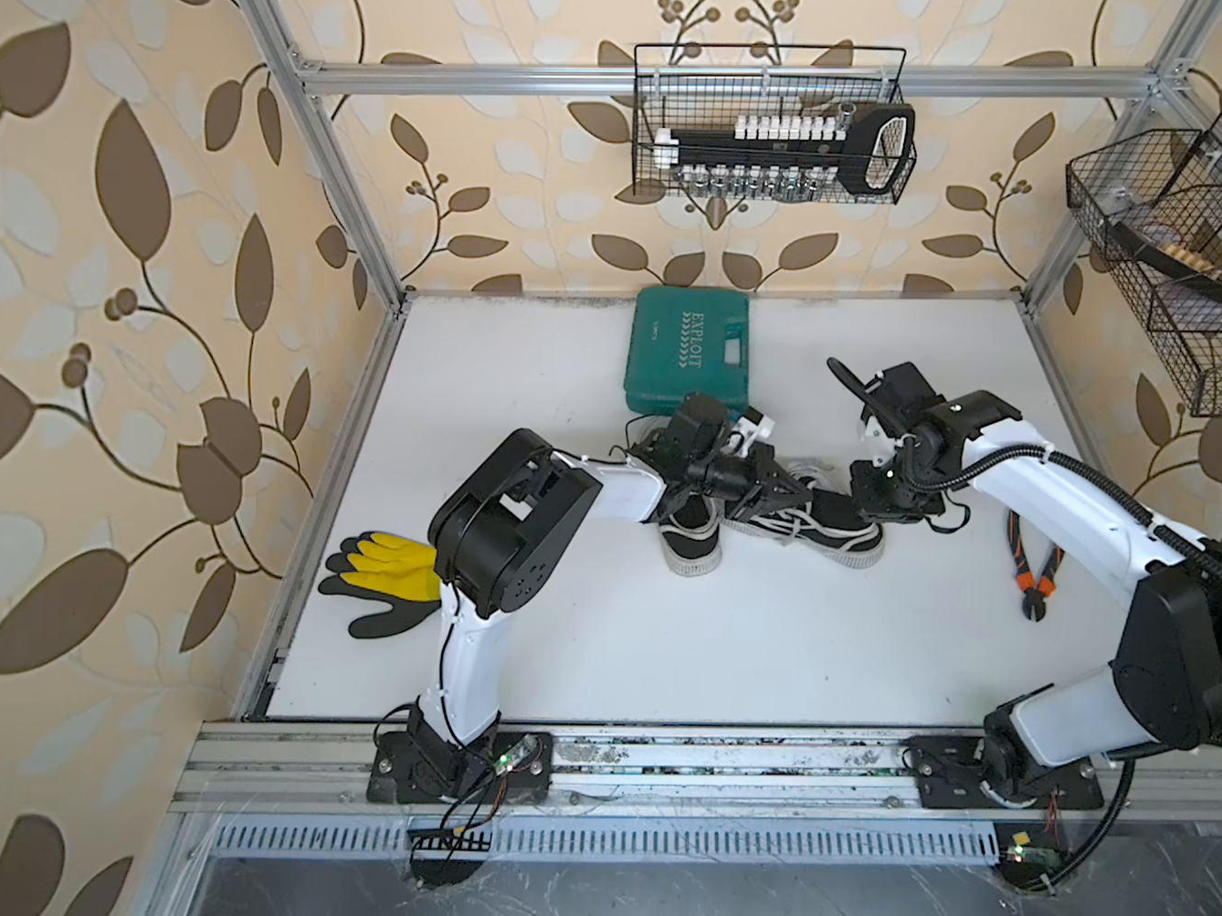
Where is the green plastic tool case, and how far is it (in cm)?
(687, 342), 109.2 cm
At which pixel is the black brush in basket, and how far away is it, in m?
(1164, 247), 0.765 m
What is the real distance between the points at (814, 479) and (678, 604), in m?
0.245
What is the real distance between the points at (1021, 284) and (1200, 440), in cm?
44.6
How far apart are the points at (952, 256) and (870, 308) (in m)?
0.167
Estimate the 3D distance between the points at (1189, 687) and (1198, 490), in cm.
59.2
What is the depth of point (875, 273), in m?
1.231
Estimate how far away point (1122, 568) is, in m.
0.470
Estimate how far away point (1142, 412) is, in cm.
100.7
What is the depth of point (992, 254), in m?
1.196
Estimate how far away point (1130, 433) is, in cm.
103.1
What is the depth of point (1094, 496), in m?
0.511
